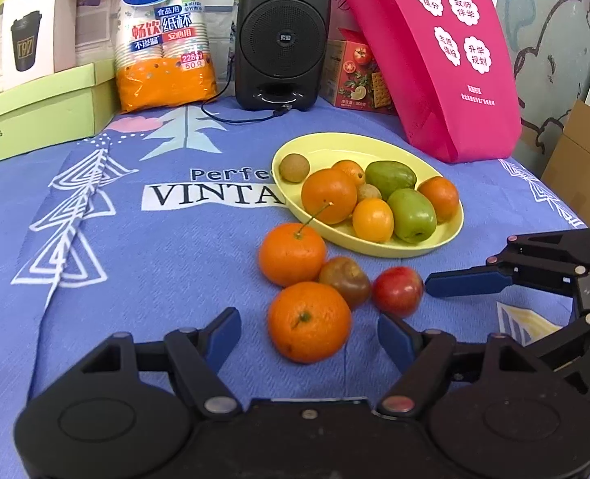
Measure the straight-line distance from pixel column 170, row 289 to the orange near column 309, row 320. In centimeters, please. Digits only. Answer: 8.7
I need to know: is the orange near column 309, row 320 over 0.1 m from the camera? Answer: yes
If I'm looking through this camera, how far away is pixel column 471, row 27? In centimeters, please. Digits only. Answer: 37.6
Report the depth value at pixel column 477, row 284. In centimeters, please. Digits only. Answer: 16.5
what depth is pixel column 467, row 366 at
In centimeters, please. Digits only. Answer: 8.3
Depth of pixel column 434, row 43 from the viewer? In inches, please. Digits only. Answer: 13.4
